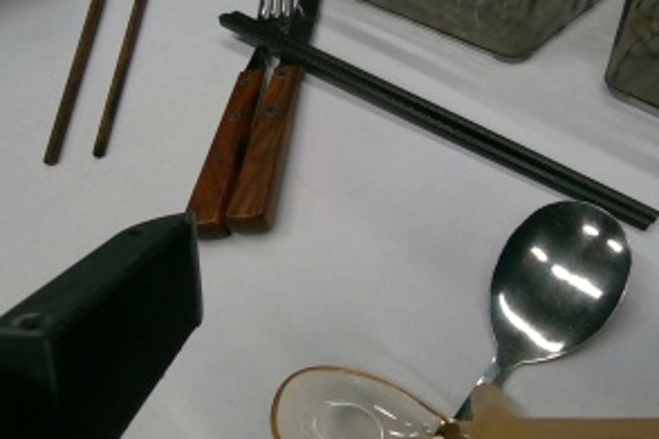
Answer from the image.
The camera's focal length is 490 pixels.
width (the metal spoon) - 1.4 inches
